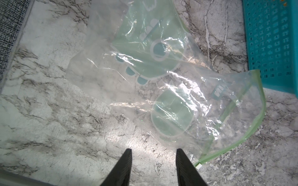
how far ahead of the gripper tips is the bag @ (161, 80) along its axis
1. 16.4 cm
2. 5.1 cm
3. 2.8 cm
4. 9.1 cm
1
How far should you strafe to line up with the bag @ (161, 80)?
1. left 2.2 cm
2. right 2.2 cm
2
